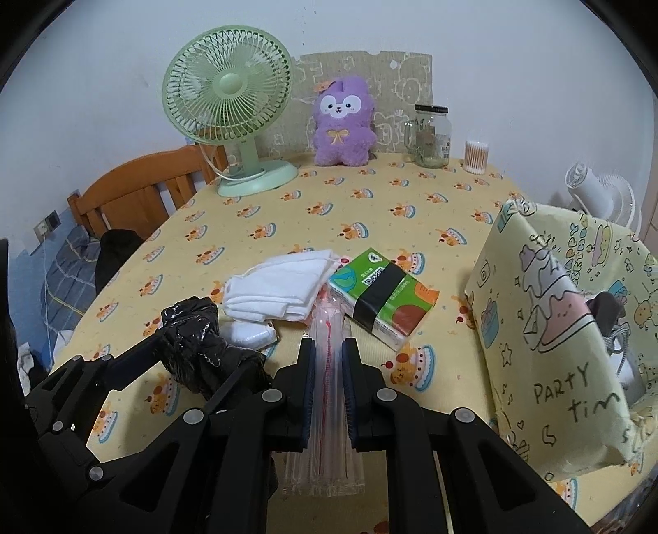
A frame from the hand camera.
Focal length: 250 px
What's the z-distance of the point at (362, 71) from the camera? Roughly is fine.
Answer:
roughly 0.44m
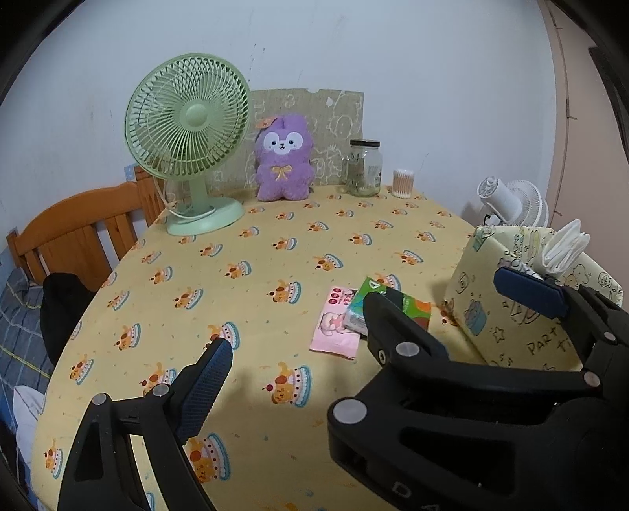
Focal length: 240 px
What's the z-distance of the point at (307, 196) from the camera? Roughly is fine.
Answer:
roughly 0.55m
